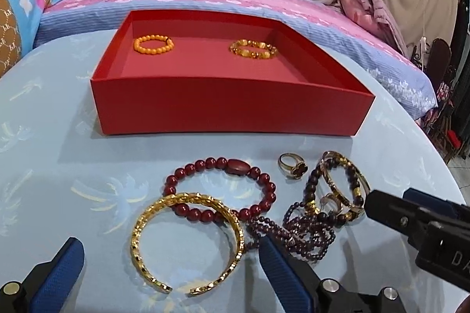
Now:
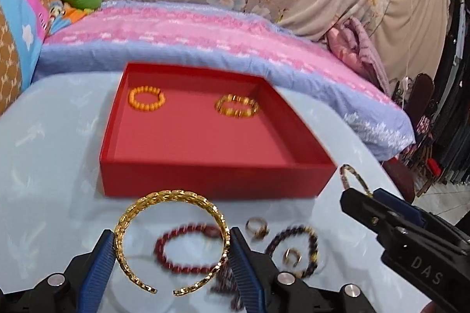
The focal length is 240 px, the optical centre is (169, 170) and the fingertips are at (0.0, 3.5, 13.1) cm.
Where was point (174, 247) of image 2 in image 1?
[189, 186]
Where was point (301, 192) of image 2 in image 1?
[337, 126]
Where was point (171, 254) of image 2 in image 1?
[186, 196]
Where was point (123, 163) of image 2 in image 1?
[118, 81]
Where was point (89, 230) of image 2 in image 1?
[81, 173]
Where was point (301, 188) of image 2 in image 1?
[336, 122]
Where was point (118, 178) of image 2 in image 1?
[116, 106]
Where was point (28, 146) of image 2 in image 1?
[23, 99]
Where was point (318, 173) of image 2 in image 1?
[355, 101]
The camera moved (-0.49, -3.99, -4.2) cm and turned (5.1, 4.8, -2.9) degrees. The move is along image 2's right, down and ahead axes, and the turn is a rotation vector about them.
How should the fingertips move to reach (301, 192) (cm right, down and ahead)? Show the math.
Match in image 1: (337, 126)
Lens distortion: too large to triangulate
Depth by eye ~ 23.2 cm
Right of the camera ~ 14.5 cm
Down from the camera ~ 2.4 cm
From the fingertips = (right, down, depth) - fingertips = (14.5, 2.4, 23.2) - (0.0, 3.5, 13.1) = (14.5, -1.1, 10.1) cm
Between the fingers? no
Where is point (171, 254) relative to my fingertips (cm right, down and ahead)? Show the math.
Match in image 1: (186, 196)
Lens distortion: too large to triangulate
Depth by eye ~ 19.0 cm
Right of the camera ~ 0.2 cm
Down from the camera ~ 7.0 cm
From the fingertips = (right, down, depth) - fingertips = (0.2, 7.0, 19.0) - (0.0, 3.5, 13.1) = (0.2, 3.5, 5.9) cm
Between the fingers? no
